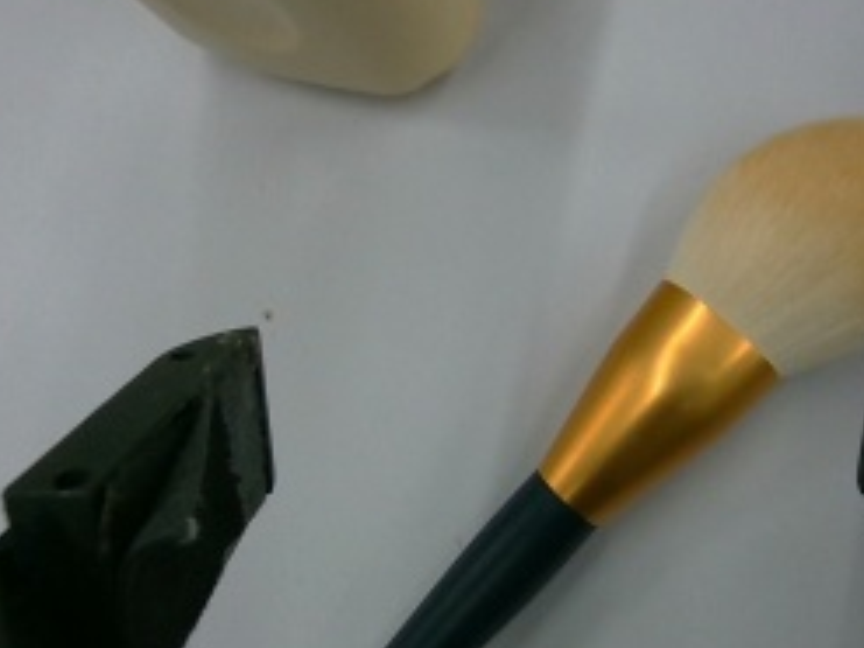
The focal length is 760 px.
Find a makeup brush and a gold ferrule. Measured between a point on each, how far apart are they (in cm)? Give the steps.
Makeup brush: at (802, 271), depth ≈ 13.3 cm
Gold ferrule: at (683, 376), depth ≈ 13.9 cm
Difference across the image ≈ 2.7 cm
Depth difference = 13.9 − 13.3 = 0.6 cm
Total distance = √(difference across the image² + depth difference²) = √(2.7² + 0.6²) = 2.8 cm
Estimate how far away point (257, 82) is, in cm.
19.9
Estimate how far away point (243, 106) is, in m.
0.20
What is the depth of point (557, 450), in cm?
14.4
